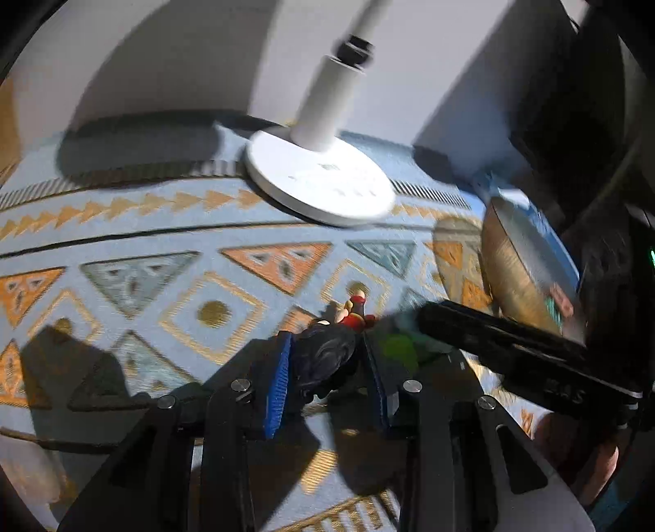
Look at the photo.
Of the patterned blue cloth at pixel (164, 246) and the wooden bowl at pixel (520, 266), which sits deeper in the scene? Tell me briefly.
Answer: The wooden bowl, I'd say.
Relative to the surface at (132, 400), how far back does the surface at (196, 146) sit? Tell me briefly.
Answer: That's about 12.0 centimeters.
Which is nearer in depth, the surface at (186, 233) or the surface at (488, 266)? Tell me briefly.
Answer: The surface at (186, 233) is the nearer one.
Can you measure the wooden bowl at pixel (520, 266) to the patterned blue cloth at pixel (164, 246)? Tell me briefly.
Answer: The distance is about 28.1 centimeters.
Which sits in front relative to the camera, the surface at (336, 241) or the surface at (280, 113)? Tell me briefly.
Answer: The surface at (336, 241) is nearer.
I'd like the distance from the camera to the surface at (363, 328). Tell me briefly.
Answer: About 13.3 centimeters.
